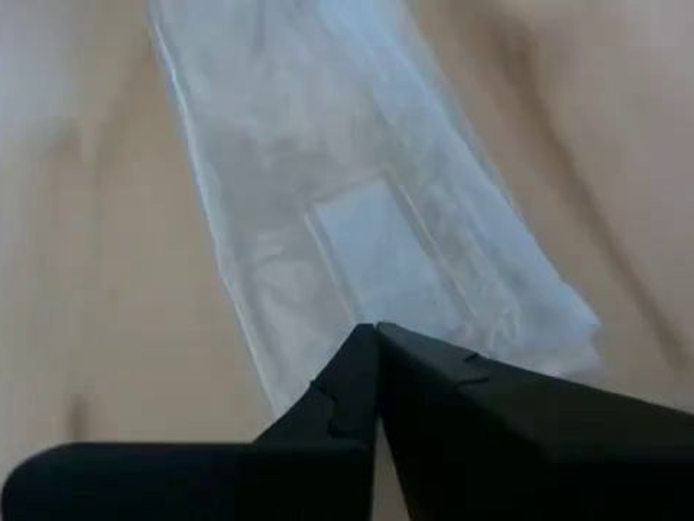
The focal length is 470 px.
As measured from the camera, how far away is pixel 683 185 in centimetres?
10.6

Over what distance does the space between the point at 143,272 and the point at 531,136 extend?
0.332ft

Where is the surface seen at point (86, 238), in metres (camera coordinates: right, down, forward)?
(-0.069, -0.006, 0.121)

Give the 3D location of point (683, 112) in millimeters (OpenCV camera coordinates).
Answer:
(79, -35, 112)

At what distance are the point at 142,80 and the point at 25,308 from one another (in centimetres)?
7.4

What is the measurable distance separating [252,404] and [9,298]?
0.235 ft

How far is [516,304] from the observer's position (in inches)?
4.13

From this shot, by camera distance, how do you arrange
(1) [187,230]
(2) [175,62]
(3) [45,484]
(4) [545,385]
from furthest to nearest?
(2) [175,62] → (1) [187,230] → (4) [545,385] → (3) [45,484]

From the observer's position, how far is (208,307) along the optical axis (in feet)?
0.369

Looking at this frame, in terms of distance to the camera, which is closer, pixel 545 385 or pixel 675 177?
pixel 545 385

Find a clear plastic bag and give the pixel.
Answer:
(356, 217)

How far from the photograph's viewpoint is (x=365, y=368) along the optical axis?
0.250 feet

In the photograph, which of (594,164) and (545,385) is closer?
(545,385)

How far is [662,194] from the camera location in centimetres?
10.6

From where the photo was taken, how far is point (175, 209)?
4.80 inches

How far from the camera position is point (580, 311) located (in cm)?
10.0

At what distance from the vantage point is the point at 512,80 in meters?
0.121

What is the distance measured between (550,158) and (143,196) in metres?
0.103
